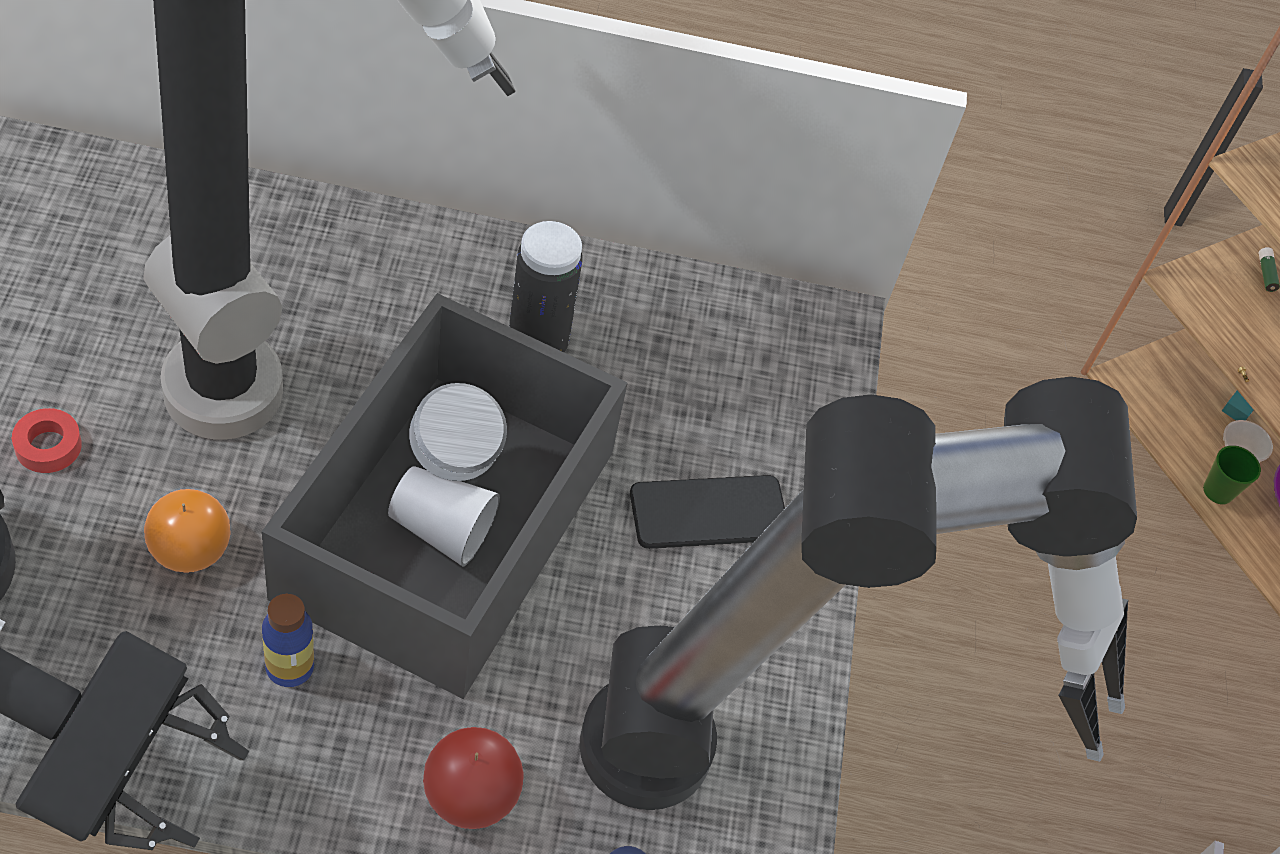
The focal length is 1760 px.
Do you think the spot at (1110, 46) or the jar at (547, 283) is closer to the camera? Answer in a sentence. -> Comparing how far the spot at (1110, 46) and the jar at (547, 283) are from the camera, the nearer is the jar at (547, 283).
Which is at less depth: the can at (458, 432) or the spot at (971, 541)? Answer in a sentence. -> Between the can at (458, 432) and the spot at (971, 541), the one more in the foreground is the can at (458, 432).
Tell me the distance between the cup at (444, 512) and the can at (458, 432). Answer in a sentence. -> Taking depth into account, the cup at (444, 512) and the can at (458, 432) are 0.07m apart.
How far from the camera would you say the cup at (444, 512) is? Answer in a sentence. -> Looking through the camera, the cup at (444, 512) is about 1.57m away.
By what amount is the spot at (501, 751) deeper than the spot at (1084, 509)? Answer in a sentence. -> Depth-wise, the spot at (501, 751) exceeds the spot at (1084, 509) by 0.22m.
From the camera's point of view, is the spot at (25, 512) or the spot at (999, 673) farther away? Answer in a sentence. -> Of the spot at (999, 673) and the spot at (25, 512), the more distant from the viewpoint is the spot at (999, 673).
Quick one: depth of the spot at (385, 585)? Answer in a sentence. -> The camera sees the spot at (385, 585) at a depth of 1.46m.
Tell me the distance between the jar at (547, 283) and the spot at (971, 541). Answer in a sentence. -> Taking depth into account, the jar at (547, 283) and the spot at (971, 541) are 1.16m apart.
